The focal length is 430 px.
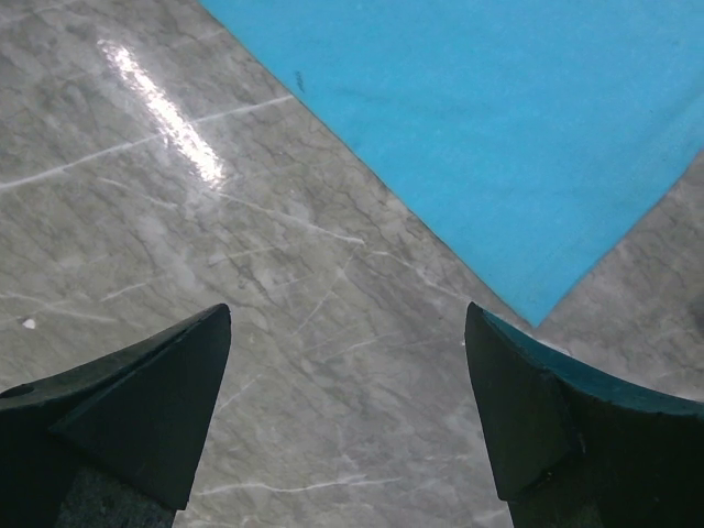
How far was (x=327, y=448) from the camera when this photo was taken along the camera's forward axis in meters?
0.27

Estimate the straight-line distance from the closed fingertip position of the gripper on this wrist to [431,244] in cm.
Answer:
10.3

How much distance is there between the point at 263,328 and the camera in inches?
9.95

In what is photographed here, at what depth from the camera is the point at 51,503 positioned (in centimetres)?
6.8

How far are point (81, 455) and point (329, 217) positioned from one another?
0.583 ft

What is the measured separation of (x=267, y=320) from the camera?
25.1 centimetres

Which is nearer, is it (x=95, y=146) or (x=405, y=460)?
(x=95, y=146)

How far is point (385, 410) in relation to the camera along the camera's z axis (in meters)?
0.26

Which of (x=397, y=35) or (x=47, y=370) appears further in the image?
(x=47, y=370)

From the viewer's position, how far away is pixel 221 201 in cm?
23.9

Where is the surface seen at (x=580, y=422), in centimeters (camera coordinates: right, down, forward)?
(3.6, 2.6, 7.0)

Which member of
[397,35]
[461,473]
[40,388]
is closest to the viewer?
[40,388]

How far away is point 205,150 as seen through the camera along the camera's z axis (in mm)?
233

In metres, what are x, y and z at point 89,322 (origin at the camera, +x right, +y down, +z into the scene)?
(-0.163, 0.037, 0.258)

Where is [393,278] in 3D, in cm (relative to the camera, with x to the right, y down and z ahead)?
(1.8, 1.0, 24.3)

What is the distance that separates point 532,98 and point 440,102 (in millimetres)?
47

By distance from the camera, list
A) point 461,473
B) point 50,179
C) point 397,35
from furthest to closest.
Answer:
1. point 461,473
2. point 50,179
3. point 397,35

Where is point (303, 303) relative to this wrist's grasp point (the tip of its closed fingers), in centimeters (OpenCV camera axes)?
(-2.8, 0.5, 9.9)

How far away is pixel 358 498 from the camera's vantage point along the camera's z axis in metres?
0.27

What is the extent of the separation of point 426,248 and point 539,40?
0.12m

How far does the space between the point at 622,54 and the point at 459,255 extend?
12.8cm

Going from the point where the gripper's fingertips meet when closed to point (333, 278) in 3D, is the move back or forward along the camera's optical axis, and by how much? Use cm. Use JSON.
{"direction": "forward", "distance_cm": 9.5}

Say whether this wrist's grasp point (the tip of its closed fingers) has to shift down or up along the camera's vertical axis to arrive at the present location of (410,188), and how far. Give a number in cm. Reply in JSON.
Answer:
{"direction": "up", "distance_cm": 5.7}

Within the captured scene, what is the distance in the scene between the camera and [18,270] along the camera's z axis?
25.3cm

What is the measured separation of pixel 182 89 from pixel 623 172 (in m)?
0.24

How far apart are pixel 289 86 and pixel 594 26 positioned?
15.5cm

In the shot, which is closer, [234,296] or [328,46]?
[328,46]
